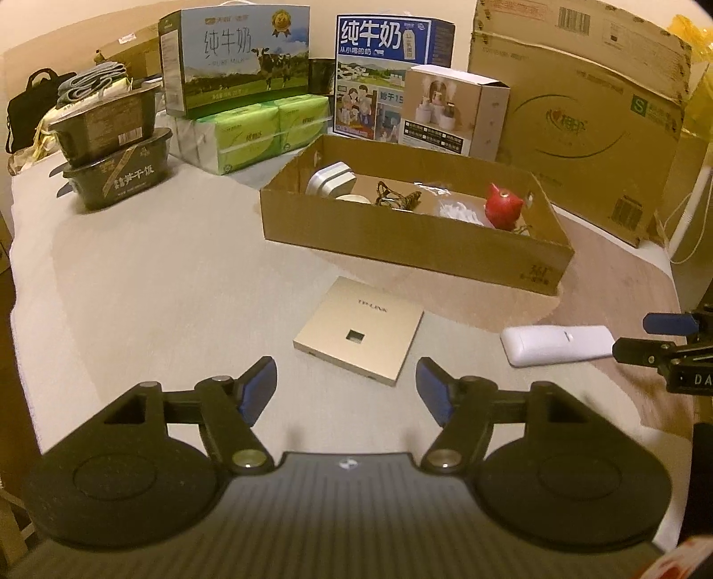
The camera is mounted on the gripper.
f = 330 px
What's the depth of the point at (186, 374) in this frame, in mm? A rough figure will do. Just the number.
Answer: 231
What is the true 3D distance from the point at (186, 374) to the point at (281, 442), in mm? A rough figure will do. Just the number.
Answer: 93
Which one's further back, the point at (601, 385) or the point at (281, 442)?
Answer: point at (601, 385)
